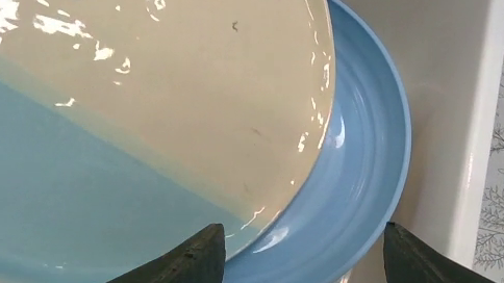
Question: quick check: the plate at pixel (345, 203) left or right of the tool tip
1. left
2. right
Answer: 2.

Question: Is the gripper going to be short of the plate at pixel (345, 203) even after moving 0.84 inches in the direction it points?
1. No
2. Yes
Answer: 2.

